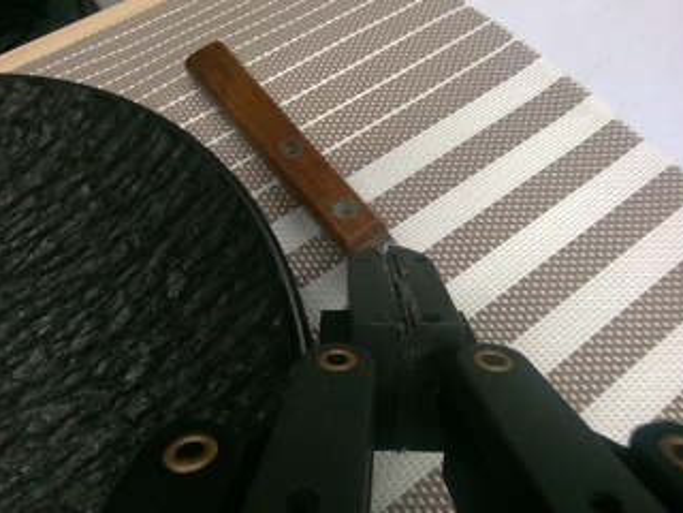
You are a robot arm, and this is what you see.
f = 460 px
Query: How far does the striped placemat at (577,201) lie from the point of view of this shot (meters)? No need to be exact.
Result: 0.14 meters.
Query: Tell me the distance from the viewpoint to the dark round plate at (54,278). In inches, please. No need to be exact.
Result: 5 inches.
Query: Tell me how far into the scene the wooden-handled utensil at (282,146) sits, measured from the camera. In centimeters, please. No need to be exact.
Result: 14 centimeters.
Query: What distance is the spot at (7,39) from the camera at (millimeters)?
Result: 1140 millimeters.
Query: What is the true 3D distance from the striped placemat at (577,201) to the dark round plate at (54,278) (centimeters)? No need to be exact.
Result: 15 centimeters.
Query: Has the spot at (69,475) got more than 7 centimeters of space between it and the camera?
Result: Yes.
